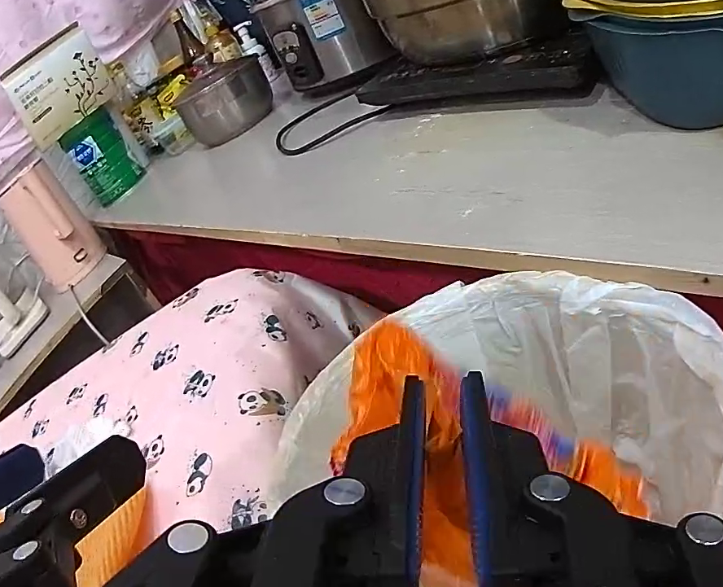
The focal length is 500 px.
Is the gap between the camera and point x=131, y=443 smaller than 4 in? Reply YES or NO.
=> NO
Is the gap between the camera and point x=682, y=228 smaller than 4.8 in? Reply YES or NO.
=> NO
Is the gap between the camera and point x=642, y=73 smaller than 20 in? Reply YES or NO.
=> YES
Is the gap between the camera and point x=499, y=584 smaller than 1 in? Reply YES or NO.
=> NO
Is the gap between the camera and point x=590, y=471 smaller than 8.5 in? Reply YES or NO.
=> YES
Is the gap between the camera and point x=512, y=44 smaller than 8 in? Reply YES or NO.
=> NO
Camera distance of point x=685, y=126? [inches]
=> Around 12.4 in
